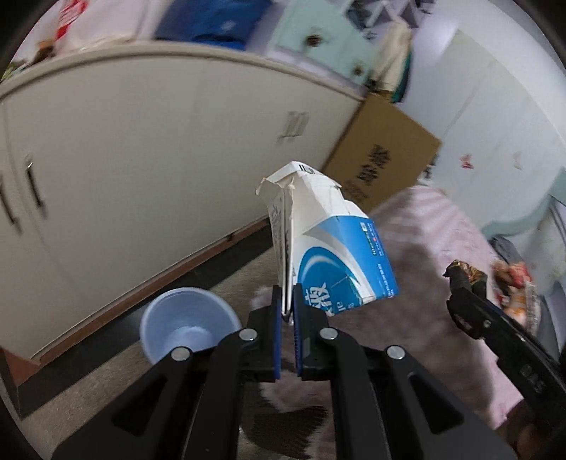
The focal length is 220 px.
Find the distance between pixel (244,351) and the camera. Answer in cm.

6.9 cm.

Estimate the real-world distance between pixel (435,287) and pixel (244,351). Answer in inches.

7.6 in.

